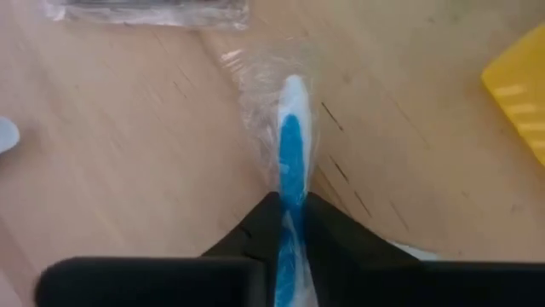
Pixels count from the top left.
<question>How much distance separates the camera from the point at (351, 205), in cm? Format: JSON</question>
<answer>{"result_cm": 9.7}</answer>
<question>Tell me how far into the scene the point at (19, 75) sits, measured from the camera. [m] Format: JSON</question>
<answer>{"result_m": 0.110}</answer>
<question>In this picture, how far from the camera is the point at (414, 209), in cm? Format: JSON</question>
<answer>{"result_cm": 9.4}</answer>
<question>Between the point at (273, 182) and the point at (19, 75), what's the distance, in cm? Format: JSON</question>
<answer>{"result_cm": 11.2}</answer>
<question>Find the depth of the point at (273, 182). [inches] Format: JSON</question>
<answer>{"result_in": 3.9}</answer>
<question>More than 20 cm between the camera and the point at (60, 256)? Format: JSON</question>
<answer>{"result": false}</answer>
